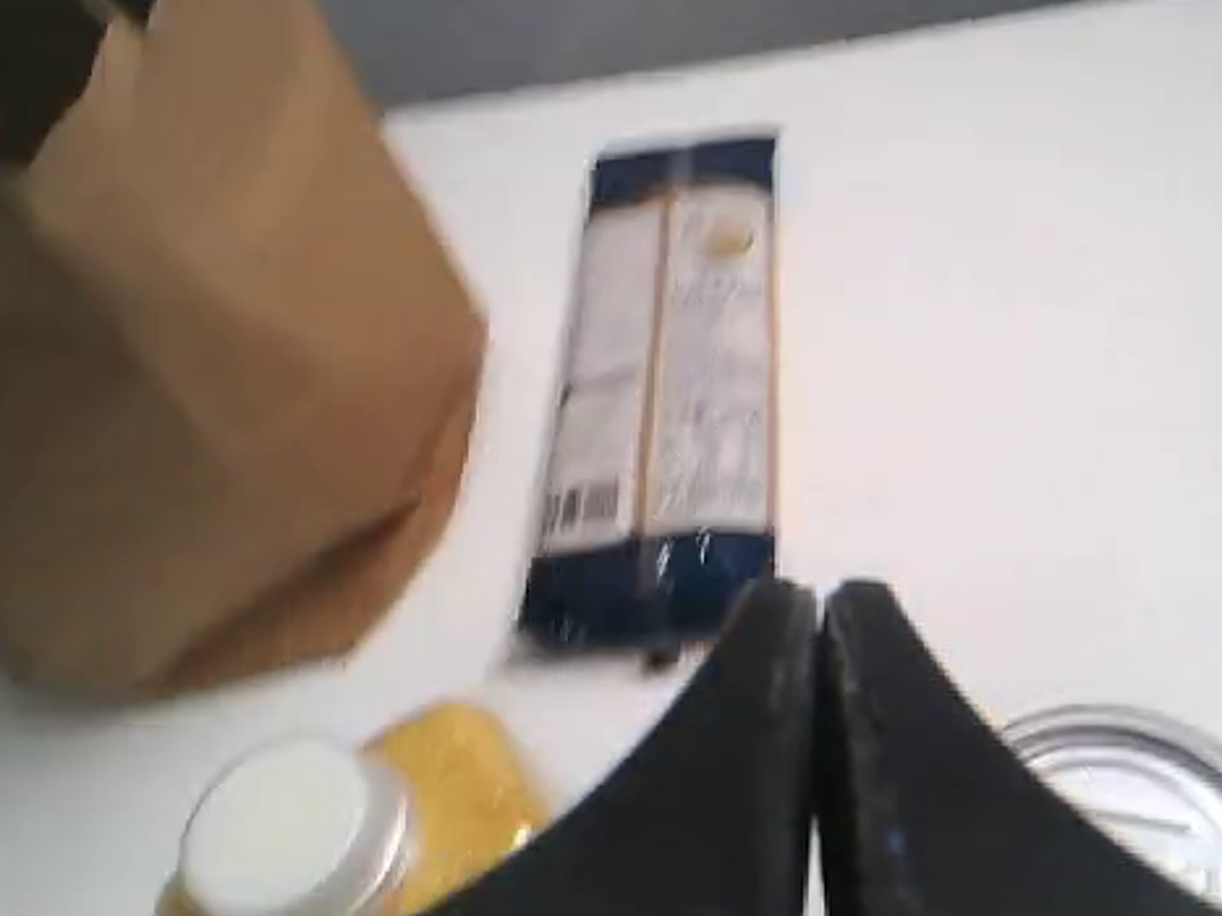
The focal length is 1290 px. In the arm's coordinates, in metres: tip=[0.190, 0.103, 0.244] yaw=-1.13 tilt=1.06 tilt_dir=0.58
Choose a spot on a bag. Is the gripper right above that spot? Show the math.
Bag: at (187, 378)
Where the gripper would land: below the picture
Gap right in the picture ≈ -0.207 m
Gap up in the picture ≈ 0.182 m
Picture right, in the arm's axes = (cos(yaw), sin(yaw)) = (cos(-1.13), sin(-1.13)) = (0.427, -0.904)
Picture up, in the arm's axes = (-sin(yaw), cos(yaw)) = (0.904, 0.427)
Move = gap right × picture right + gap up × picture up = -0.207 × (0.427, -0.904) + 0.182 × (0.904, 0.427) = (0.076, 0.265) m
Target = tip + move = (0.190, 0.103) + (0.076, 0.265) = (0.266, 0.368) m
Length of the move = √(0.076² + 0.265²) = 0.276 m
Lined up (within 0.02 m)? 0.276 ≥ 0.02, so no
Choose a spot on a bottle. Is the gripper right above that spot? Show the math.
Bottle: at (362, 878)
Where the gripper would land: below the picture
Gap right in the picture ≈ -0.112 m
Gap up in the picture ≈ 0.032 m
Picture right, in the arm's axes = (cos(yaw), sin(yaw)) = (cos(-1.13), sin(-1.13)) = (0.427, -0.904)
Picture up, in the arm's axes = (-sin(yaw), cos(yaw)) = (0.904, 0.427)
Move = gap right × picture right + gap up × picture up = -0.112 × (0.427, -0.904) + 0.032 × (0.904, 0.427) = (-0.019, 0.115) m
Target = tip + move = (0.190, 0.103) + (-0.019, 0.115) = (0.171, 0.218) m
Length of the move = √((-0.019)² + 0.115²) = 0.117 m
Lined up (within 0.02 m)? 0.117 ≥ 0.02, so no
